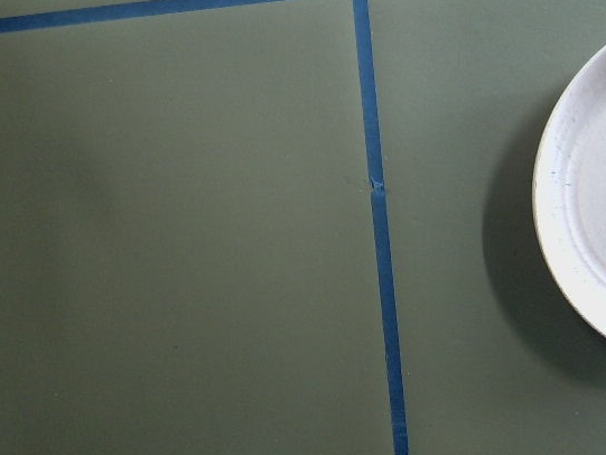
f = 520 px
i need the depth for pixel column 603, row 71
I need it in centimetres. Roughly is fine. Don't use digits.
thirty-three centimetres
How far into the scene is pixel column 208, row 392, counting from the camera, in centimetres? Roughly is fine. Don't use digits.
thirty-seven centimetres
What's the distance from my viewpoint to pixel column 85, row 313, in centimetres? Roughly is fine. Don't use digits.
thirty-seven centimetres
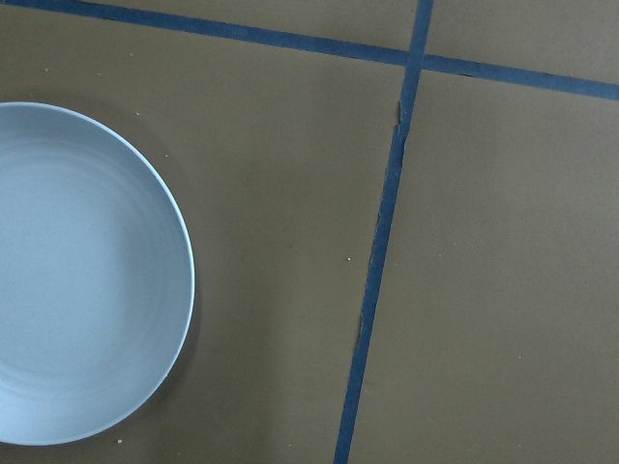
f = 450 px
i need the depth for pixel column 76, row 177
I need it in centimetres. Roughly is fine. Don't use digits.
thirty-one centimetres
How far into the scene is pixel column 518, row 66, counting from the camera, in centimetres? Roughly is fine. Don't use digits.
thirty centimetres
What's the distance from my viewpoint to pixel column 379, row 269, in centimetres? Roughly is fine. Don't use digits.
thirty-one centimetres
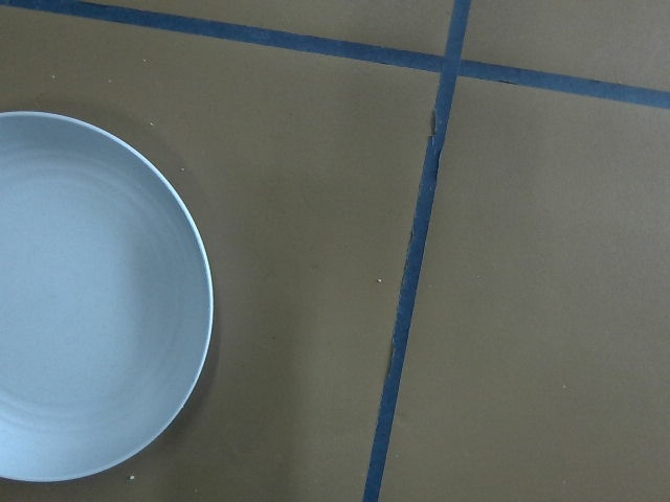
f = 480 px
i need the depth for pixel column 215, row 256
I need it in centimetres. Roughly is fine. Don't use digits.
thirty-two centimetres
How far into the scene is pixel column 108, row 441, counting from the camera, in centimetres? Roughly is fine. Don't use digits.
thirty-one centimetres
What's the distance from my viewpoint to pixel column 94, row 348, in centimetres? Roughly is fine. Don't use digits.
thirty-two centimetres
